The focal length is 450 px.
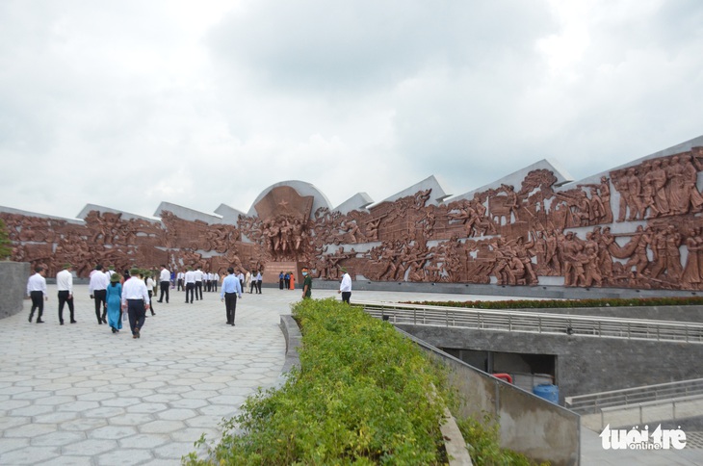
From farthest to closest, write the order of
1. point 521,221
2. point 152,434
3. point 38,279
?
point 521,221 > point 38,279 > point 152,434

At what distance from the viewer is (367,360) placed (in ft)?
14.0

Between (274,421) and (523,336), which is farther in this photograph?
(523,336)

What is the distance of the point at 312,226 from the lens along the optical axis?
25.4m

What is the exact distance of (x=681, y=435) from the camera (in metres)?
8.37

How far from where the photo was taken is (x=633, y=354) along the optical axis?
1025 centimetres

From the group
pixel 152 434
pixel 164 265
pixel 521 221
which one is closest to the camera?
pixel 152 434

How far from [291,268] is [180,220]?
814cm

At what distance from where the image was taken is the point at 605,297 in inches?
565

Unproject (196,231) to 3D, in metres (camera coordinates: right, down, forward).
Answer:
(-9.76, -0.09, 28.19)

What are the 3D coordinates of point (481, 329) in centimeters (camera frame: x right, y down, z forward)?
(317, 237, 1091)

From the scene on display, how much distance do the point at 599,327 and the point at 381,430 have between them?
9706mm

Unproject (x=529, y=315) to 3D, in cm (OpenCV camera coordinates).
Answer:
(409, 189, 1027)

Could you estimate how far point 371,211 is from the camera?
74.2 ft

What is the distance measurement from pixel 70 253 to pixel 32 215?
9.74ft

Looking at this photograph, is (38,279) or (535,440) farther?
(38,279)

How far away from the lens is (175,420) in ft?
12.3

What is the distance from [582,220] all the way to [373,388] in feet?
46.4

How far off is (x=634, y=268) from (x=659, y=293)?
98 cm

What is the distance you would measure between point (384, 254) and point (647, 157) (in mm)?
11249

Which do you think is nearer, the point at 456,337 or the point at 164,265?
the point at 456,337

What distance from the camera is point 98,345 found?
726 cm

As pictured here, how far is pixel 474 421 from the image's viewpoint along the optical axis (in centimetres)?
361
